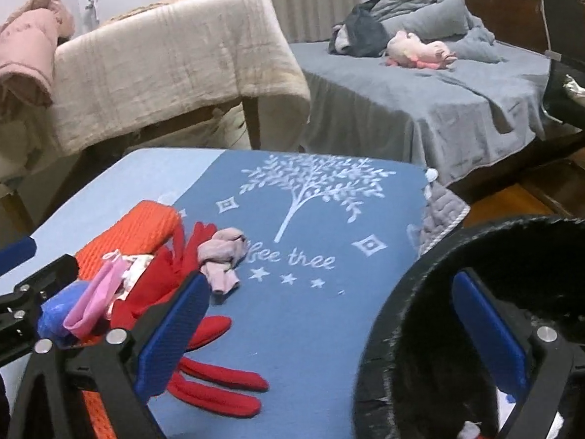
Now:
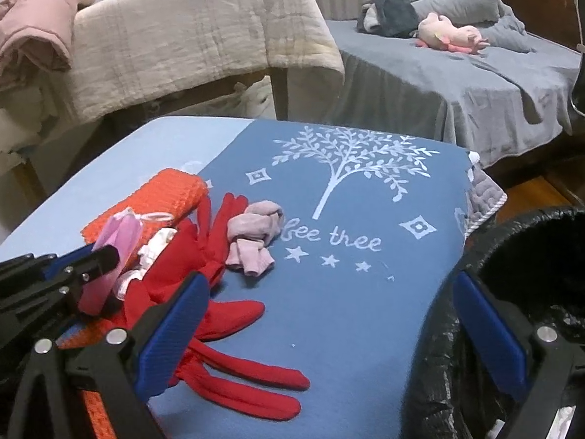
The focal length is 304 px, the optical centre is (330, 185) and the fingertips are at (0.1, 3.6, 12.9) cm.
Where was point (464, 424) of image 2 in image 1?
[406, 421]
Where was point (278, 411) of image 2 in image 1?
[241, 409]
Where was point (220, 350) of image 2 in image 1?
[192, 359]
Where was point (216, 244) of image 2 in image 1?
[188, 268]
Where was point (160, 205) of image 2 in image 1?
[139, 235]
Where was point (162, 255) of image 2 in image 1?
[142, 279]
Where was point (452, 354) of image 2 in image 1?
[393, 358]
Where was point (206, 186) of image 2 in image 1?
[180, 215]
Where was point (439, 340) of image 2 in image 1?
[381, 345]
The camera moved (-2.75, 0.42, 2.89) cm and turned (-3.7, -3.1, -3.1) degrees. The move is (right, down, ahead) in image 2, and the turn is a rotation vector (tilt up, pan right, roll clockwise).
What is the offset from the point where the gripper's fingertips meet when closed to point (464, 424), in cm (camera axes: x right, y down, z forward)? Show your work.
In image 1: (406, 421)
Lens distortion: too large to triangulate
Estimated depth ≈ 11.1 cm
Right of the camera ≈ 7.1 cm
Down from the camera ≈ 12.6 cm
From the fingertips = (right, down, depth) − fingertips = (7.1, 12.6, 11.1) − (0.1, 3.6, 12.9) = (7.0, 9.0, -1.8) cm
Is that point where the fingertips would close? no
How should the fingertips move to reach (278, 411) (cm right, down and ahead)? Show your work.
In image 1: (241, 409)
Lens distortion: too large to triangulate
Estimated depth ≈ 13.5 cm
Right of the camera ≈ -3.0 cm
Down from the camera ≈ 12.8 cm
From the fingertips = (right, down, depth) − fingertips = (-3.0, 12.8, 13.5) − (0.1, 3.6, 12.9) = (-3.1, 9.2, 0.6) cm
Is that point where the fingertips would close? no
